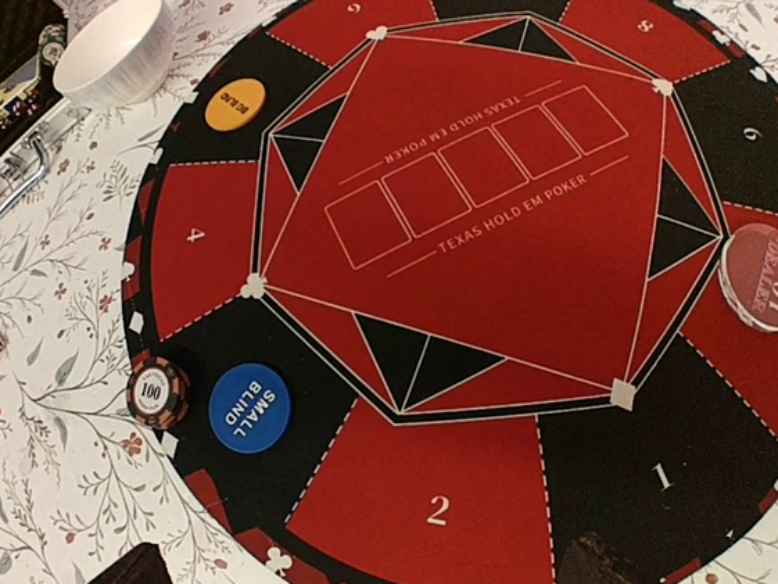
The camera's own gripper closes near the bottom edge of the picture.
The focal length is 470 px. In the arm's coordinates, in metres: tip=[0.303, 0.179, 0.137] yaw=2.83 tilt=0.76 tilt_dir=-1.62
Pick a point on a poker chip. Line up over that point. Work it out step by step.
Poker chip: pixel (158, 384)
Going straight down, the gripper lands at: (432, 514)
Offset right in the image ≈ -0.145 m
Offset up in the image ≈ 0.069 m
Image right, in the arm's axes = (cos(yaw), sin(yaw)) = (cos(2.83), sin(2.83)) = (-0.952, 0.307)
Image up, in the arm's axes = (-sin(yaw), cos(yaw)) = (-0.307, -0.952)
Move = offset right · image right + offset up · image up = -0.145 · (-0.952, 0.307) + 0.069 · (-0.307, -0.952) = (0.117, -0.110) m
Goal = tip + move = (0.303, 0.179) + (0.117, -0.110) = (0.420, 0.069) m
Distance to move = √(0.117² + (-0.110)²) = 0.161 m
Lined up before moving (within 0.02 m)? 0.161 ≥ 0.02, so no
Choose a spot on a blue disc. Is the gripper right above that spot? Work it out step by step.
Blue disc: pixel (251, 396)
Going straight down, the gripper lands at: (432, 514)
Offset right in the image ≈ -0.091 m
Offset up in the image ≈ 0.062 m
Image right, in the arm's axes = (cos(yaw), sin(yaw)) = (cos(2.83), sin(2.83)) = (-0.952, 0.307)
Image up, in the arm's axes = (-sin(yaw), cos(yaw)) = (-0.307, -0.952)
Move = offset right · image right + offset up · image up = -0.091 · (-0.952, 0.307) + 0.062 · (-0.307, -0.952) = (0.068, -0.087) m
Goal = tip + move = (0.303, 0.179) + (0.068, -0.087) = (0.371, 0.092) m
Distance to move = √(0.068² + (-0.087)²) = 0.110 m
Lined up (within 0.02 m)? 0.110 ≥ 0.02, so no
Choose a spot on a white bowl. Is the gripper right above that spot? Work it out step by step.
White bowl: pixel (118, 76)
Going straight down, the gripper lands at: (432, 514)
Offset right in the image ≈ -0.201 m
Offset up in the image ≈ 0.296 m
Image right, in the arm's axes = (cos(yaw), sin(yaw)) = (cos(2.83), sin(2.83)) = (-0.952, 0.307)
Image up, in the arm's axes = (-sin(yaw), cos(yaw)) = (-0.307, -0.952)
Move = offset right · image right + offset up · image up = -0.201 · (-0.952, 0.307) + 0.296 · (-0.307, -0.952) = (0.100, -0.343) m
Goal = tip + move = (0.303, 0.179) + (0.100, -0.343) = (0.403, -0.164) m
Distance to move = √(0.100² + (-0.343)²) = 0.357 m
Lined up (within 0.02 m)? 0.357 ≥ 0.02, so no
